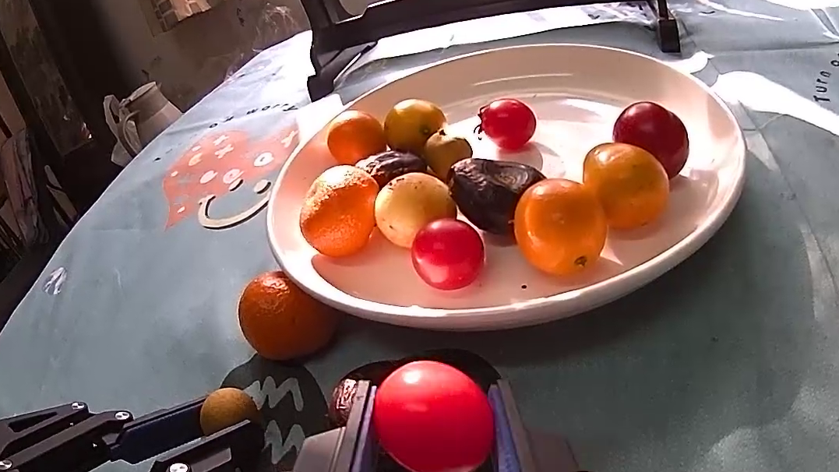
Q: Suppose the frame were flipped horizontally; would the dark wrinkled fruit located at (x=488, y=189) then be rightward of the bright red tomato located at (x=648, y=126)?
1) yes 2) no
A: 1
Q: If you reflected this image in a mirror held along its side edge, would the reflection show the bright red tomato located at (x=648, y=126) to the right or left of the small glossy red fruit located at (x=432, y=414)?
1) left 2) right
A: 1
Q: Would shoving the white oval plate located at (x=575, y=88) leftward bring it closer to the middle of the picture?
1) no 2) yes
A: 2
Q: Should the camera swing right or left to bring the white oval plate located at (x=575, y=88) toward the centre of the view?
1) right 2) left
A: 1
Q: For a time-of-flight sensor at the lens, would the small glossy red fruit located at (x=432, y=414) or the bright red tomato located at (x=648, y=126) return its echo later? Select the bright red tomato located at (x=648, y=126) or the small glossy red fruit located at (x=432, y=414).
1) the small glossy red fruit 2) the bright red tomato
A: 2
